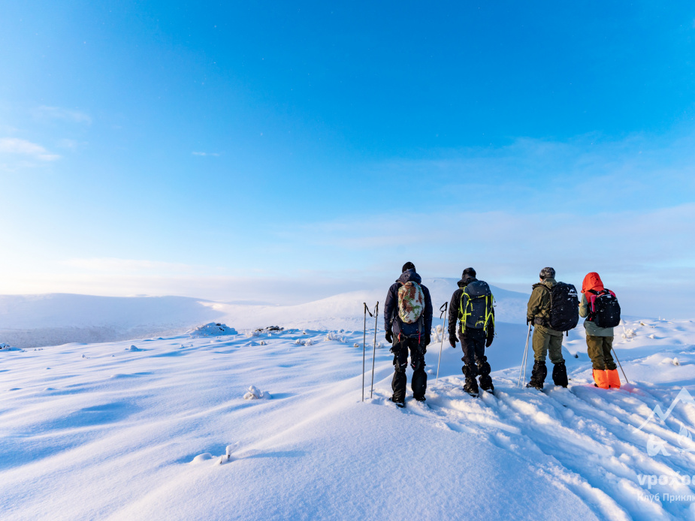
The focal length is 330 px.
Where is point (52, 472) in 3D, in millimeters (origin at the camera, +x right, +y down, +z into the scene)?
(-3068, 2232, 3580)

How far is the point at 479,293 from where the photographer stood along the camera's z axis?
5.51 m

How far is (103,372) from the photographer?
28.1 ft

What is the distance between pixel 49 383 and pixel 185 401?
3.67 metres

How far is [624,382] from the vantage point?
6.87 metres

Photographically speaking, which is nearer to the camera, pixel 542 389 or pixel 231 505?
pixel 231 505

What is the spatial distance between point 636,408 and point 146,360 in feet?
39.4

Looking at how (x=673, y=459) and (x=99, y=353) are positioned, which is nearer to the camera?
(x=673, y=459)

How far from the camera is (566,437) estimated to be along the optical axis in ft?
13.8

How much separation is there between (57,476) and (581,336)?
16529 mm

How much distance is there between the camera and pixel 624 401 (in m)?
5.49

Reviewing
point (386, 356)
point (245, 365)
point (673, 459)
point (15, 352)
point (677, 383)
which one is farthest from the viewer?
point (15, 352)

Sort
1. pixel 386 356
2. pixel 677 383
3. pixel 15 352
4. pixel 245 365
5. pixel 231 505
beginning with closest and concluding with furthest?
pixel 231 505 < pixel 677 383 < pixel 245 365 < pixel 386 356 < pixel 15 352

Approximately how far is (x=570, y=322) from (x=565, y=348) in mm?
6830

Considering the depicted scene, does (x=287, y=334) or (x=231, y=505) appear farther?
(x=287, y=334)

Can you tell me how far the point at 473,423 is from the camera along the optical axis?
4383mm

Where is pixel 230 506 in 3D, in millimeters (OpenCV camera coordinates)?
(-889, 1897, 2559)

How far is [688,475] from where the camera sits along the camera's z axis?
3403mm

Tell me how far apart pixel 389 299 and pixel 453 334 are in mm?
1488

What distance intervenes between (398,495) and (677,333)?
1651cm

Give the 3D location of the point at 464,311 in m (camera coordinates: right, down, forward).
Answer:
(2.05, 0.90, 5.61)

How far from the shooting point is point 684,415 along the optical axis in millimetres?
5066

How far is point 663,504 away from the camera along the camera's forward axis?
2923mm
